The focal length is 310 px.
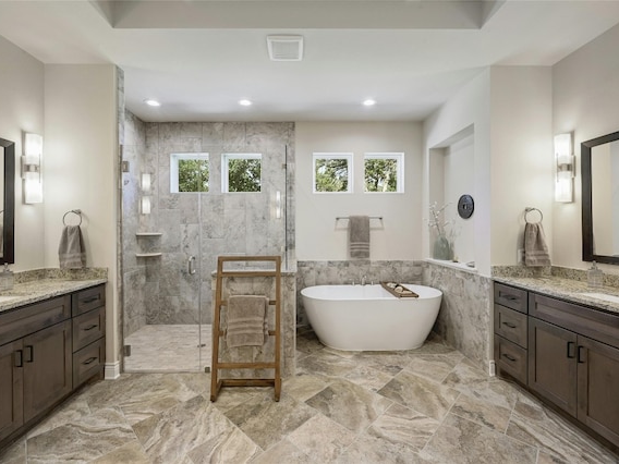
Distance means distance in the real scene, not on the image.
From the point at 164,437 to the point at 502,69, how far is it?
3.76 m

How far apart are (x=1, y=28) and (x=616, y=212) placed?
4.47m

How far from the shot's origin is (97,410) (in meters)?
2.11

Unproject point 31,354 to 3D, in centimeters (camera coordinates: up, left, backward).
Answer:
(-74, 169, -181)

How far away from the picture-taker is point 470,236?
3383 millimetres

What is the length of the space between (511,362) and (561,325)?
613 millimetres

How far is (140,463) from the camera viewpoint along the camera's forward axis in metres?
1.63

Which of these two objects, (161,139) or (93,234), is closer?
(93,234)

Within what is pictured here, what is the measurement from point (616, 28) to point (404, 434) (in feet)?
10.1

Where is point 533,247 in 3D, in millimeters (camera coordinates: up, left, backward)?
(-129, -1832, -2604)

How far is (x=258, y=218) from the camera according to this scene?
9.17 feet

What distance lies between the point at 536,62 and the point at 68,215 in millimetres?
4152

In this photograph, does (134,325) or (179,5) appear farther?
(134,325)

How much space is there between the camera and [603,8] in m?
2.03

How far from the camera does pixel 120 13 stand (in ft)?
6.82

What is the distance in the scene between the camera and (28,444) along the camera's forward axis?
5.77ft

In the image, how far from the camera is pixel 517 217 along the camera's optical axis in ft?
8.96

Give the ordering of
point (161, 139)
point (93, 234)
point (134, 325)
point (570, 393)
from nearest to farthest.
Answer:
point (570, 393) < point (93, 234) < point (134, 325) < point (161, 139)

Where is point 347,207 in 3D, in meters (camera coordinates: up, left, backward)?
(0.33, -0.49, -4.12)

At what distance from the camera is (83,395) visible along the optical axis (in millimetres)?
2283

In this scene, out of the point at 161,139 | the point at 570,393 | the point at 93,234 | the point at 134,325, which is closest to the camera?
the point at 570,393

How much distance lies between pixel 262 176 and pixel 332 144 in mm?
1534

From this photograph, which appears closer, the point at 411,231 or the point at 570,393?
the point at 570,393
